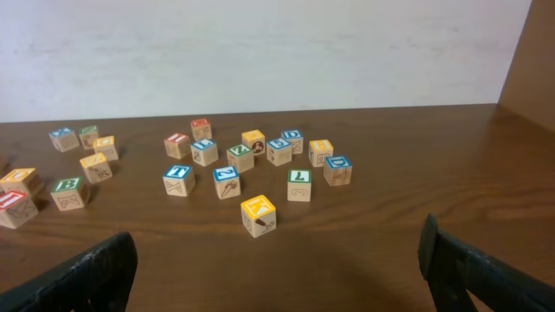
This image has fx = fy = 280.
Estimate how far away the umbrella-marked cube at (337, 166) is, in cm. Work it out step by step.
Actual size ≈ 4.1 cm
Edges: (337, 155), (337, 185)
Size in pixels = 185 − 155 = 30 px
Depth = focal length × actual size ÷ size in pixels = 280 × 4.1 ÷ 30 = 38.3 cm
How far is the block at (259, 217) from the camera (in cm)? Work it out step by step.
Actual size ≈ 4.1 cm
Edges: (251, 198), (266, 232)
Size in pixels = √((266 − 251)² + (232 − 198)²) = 37 px
Depth = focal length × actual size ÷ size in pixels = 280 × 4.1 ÷ 37 = 31.0 cm
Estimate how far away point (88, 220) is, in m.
0.340
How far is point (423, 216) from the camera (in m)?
0.337
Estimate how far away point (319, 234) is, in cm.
31.5
